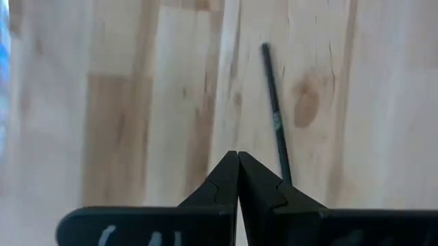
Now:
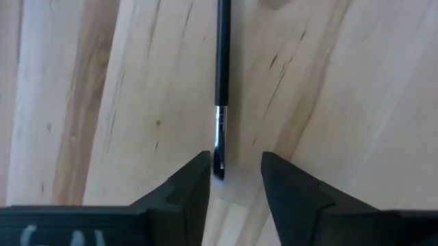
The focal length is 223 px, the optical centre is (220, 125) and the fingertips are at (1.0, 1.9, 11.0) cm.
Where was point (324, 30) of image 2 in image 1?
[334, 133]
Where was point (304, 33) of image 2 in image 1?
[324, 137]
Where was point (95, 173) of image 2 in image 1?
out of view
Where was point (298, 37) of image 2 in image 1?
[322, 140]
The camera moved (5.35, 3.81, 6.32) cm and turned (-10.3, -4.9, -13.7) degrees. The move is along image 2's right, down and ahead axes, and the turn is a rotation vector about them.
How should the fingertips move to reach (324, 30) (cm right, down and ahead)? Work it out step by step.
Match in image 1: (334, 133)
Lens distortion: small
Corrected for the turn = (334, 133) rotated by (10.3, 4.9, 13.7) degrees = (358, 123)
Shift in y = 123 - 30 = 93 px
Pixels from centre = 123 - 125 = -2 px
Depth = (focal length · move down - pixels from centre · move ahead) / shift = (223 · 3.81 - (-2) · 6.32) / 93 = (849.63 - (-12.64)) / 93 = 862.27 / 93 = 9.3 cm
Right of the camera = (x - centre x) · depth / focal length = (324 - 220) · 9.3 / 223 = 4.3 cm
Down from the camera = (y - centre y) · depth / focal length = (30 - 125) · 9.3 / 223 = -4.0 cm
From the fingertips = (right, down, depth) - fingertips = (4.3, -4.0, 9.3) - (1.0, 1.9, 11.0) = (3.3, -5.9, -1.7) cm
If I closed now, would that point be between the fingertips? no
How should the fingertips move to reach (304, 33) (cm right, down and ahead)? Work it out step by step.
Match in image 1: (324, 137)
Lens distortion: small
Corrected for the turn = (324, 137) rotated by (10.3, 4.9, 13.7) degrees = (346, 125)
Shift in y = 125 - 33 = 92 px
Pixels from centre = 125 - 125 = 0 px
Depth = (focal length · move down - pixels from centre · move ahead) / shift = (223 · 3.81 - 0 · 6.32) / 92 = (849.63 - 0) / 92 = 849.63 / 92 = 9.2 cm
Right of the camera = (x - centre x) · depth / focal length = (304 - 220) · 9.2 / 223 = 3.5 cm
Down from the camera = (y - centre y) · depth / focal length = (33 - 125) · 9.2 / 223 = -3.8 cm
From the fingertips = (right, down, depth) - fingertips = (3.5, -3.8, 9.2) - (1.0, 1.9, 11.0) = (2.5, -5.7, -1.8) cm
If I closed now, would that point be between the fingertips? no
